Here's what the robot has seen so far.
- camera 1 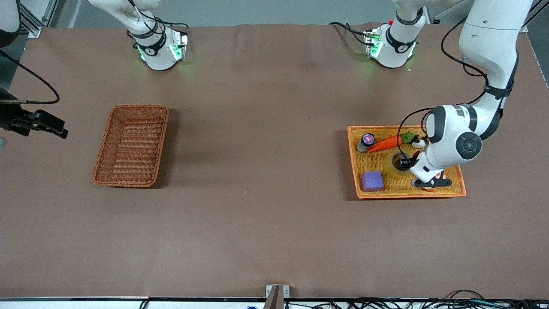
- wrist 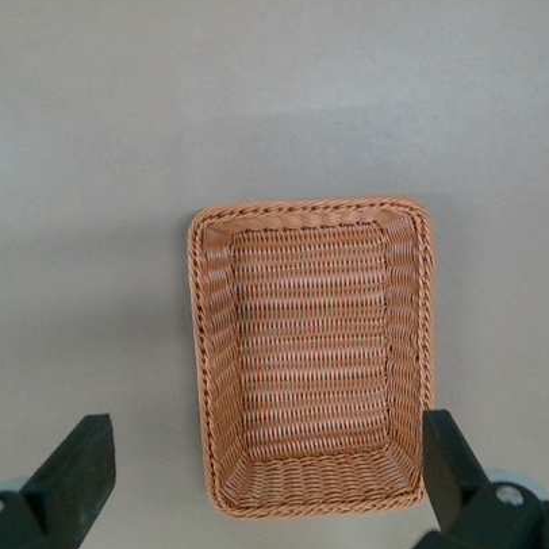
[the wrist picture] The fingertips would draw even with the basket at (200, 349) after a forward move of 358 mm.
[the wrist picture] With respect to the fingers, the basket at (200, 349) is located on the left.
